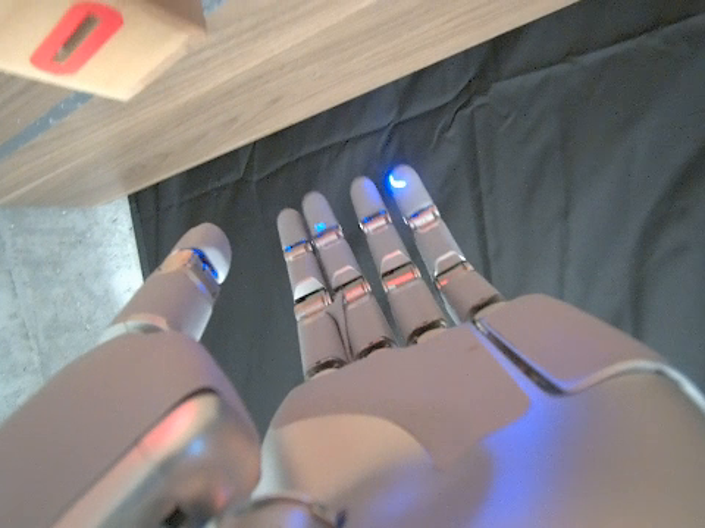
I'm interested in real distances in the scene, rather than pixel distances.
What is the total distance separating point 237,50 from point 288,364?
0.505 metres

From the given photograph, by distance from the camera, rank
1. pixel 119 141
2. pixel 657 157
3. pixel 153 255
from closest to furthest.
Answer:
pixel 657 157 → pixel 119 141 → pixel 153 255

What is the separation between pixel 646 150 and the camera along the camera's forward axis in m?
0.394

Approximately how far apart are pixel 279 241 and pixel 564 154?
472 millimetres

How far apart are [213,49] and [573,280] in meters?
0.521

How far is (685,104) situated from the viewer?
0.370 metres

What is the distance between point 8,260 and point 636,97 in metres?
0.989

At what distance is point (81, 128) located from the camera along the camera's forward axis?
438mm

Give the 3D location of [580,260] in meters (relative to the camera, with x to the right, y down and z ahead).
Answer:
(0.325, -0.004, 0.447)

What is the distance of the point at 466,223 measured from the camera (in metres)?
0.491

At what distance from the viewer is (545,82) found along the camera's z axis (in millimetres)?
419

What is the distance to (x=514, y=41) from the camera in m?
0.421

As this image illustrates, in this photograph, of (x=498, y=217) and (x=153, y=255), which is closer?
(x=498, y=217)

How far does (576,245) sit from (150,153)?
2.193 feet

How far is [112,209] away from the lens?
75.9cm

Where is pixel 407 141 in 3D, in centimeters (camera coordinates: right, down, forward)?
(8.5, -17.1, 49.9)

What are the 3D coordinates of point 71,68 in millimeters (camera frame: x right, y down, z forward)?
(-145, -93, 179)

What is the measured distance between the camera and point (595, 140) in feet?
1.352

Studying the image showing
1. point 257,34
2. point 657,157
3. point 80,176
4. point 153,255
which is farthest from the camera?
point 153,255

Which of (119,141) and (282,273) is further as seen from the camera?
(282,273)

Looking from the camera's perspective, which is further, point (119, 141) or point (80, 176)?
point (80, 176)

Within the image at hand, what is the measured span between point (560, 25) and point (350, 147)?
0.310 meters

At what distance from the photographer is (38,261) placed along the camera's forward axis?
63.9 cm
